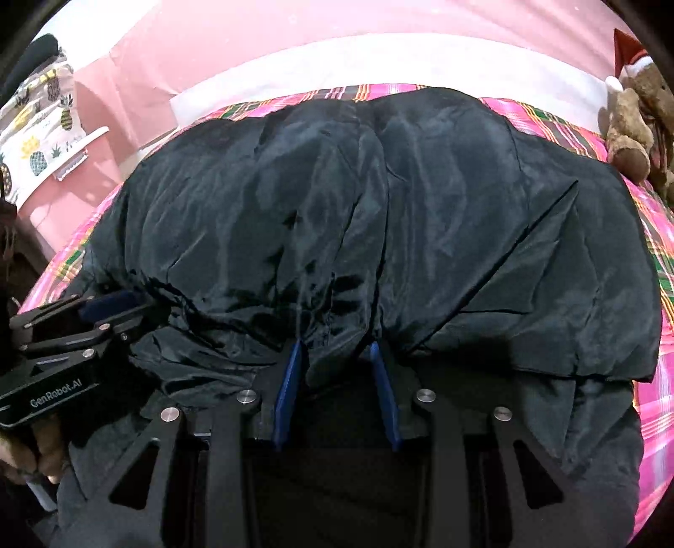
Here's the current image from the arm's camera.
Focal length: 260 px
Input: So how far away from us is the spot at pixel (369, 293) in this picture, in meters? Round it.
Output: The depth is 0.11 m.
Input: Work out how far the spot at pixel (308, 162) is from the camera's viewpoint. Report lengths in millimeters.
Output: The camera is 126 mm from the spot at pixel (308, 162).
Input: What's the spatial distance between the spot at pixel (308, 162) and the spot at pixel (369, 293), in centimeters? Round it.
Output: Straight line: 7 cm.
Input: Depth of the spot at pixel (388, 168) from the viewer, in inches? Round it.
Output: Maybe 5 in.
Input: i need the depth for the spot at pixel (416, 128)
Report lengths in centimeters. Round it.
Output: Depth: 11 cm.
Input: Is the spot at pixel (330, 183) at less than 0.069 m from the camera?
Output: no
